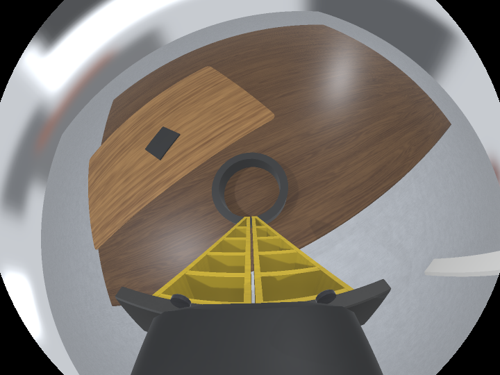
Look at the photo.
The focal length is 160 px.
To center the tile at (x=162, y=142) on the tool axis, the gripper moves 17 centimetres left and 6 centimetres up.
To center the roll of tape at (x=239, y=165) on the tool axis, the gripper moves 1 centimetre left and 2 centimetres up.
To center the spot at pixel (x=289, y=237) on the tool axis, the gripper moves 5 centimetres right and 6 centimetres down.
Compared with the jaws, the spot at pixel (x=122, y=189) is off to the left.
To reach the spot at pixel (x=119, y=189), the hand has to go left.
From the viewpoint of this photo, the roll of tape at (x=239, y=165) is 22 centimetres away.
